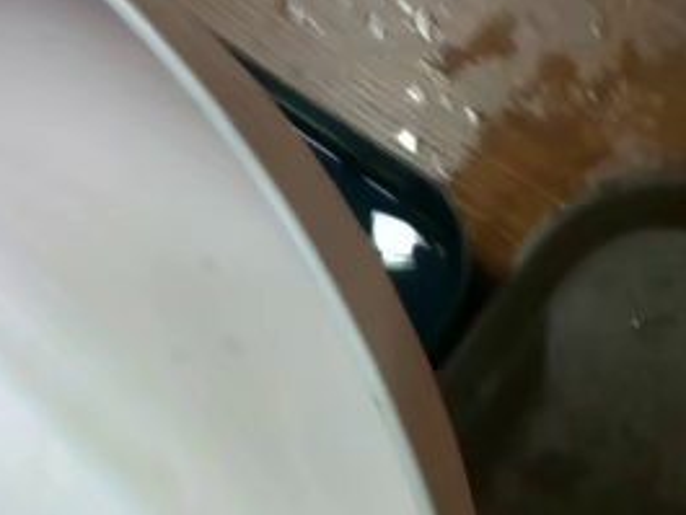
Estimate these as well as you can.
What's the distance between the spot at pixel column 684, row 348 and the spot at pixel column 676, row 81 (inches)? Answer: 3.1 in
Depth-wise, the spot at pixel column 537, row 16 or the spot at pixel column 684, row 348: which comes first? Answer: The spot at pixel column 684, row 348 is the nearer one.
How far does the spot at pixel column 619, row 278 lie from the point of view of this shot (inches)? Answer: Somewhere near 9.2 in.
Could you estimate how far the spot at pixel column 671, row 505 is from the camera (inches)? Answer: About 8.6 in.
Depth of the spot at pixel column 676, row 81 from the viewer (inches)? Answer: 9.5 in.
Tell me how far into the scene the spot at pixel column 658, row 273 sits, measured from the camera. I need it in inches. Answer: 9.1 in or so.
